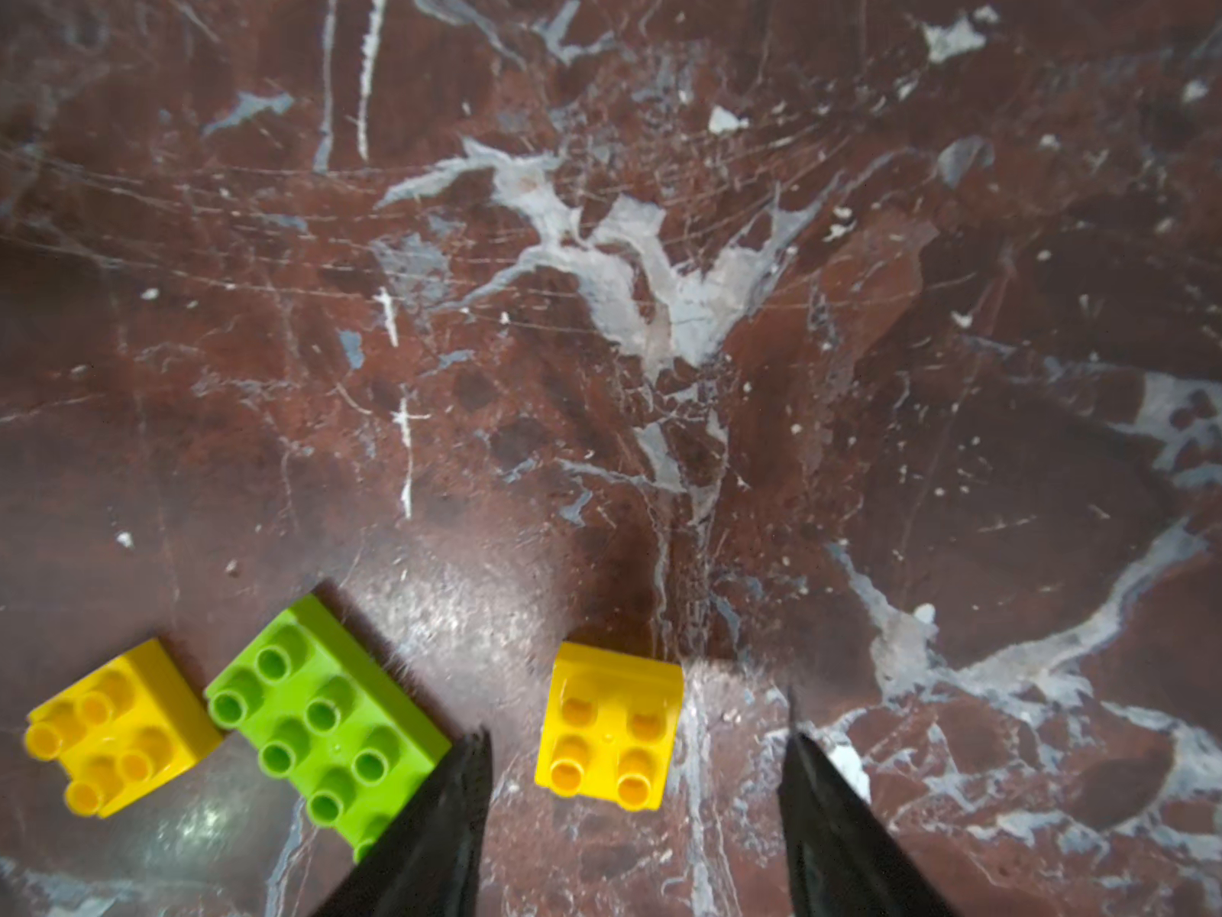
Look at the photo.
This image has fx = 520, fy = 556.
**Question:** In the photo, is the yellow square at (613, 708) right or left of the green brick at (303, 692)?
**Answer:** right

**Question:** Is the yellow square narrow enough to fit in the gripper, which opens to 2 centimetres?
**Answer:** No

